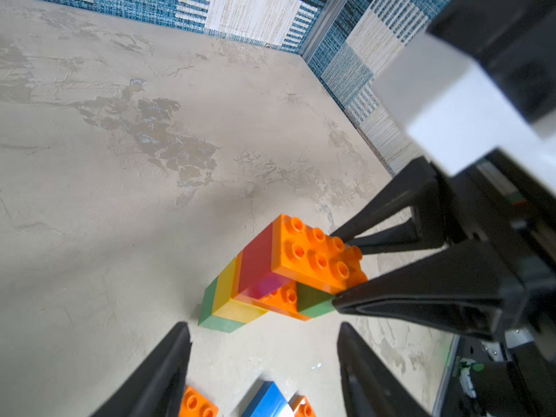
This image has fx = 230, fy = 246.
In this photo, of the surface at (536, 214) and the surface at (332, 37), the one closer to the camera is the surface at (536, 214).
The camera is separated from the surface at (175, 126) by 12.5 inches.
The distance between the lens and the surface at (152, 83) is 13.1 inches.
The front-to-back separation from the surface at (514, 295) back to the surface at (386, 166) is 22.5 inches.
The surface at (497, 305) has a depth from the camera of 3.8 inches.
